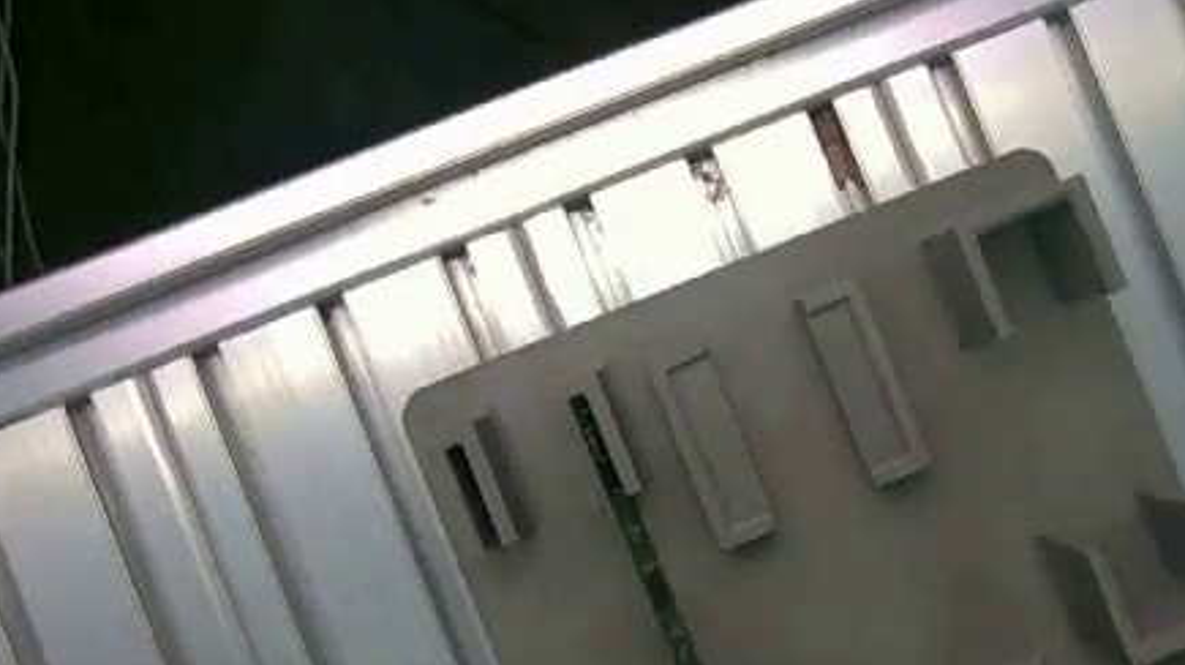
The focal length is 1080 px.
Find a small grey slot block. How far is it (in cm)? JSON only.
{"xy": [837, 314], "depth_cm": 31.1}
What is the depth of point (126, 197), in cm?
112.9
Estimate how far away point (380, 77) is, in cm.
114.0
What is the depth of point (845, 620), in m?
0.317
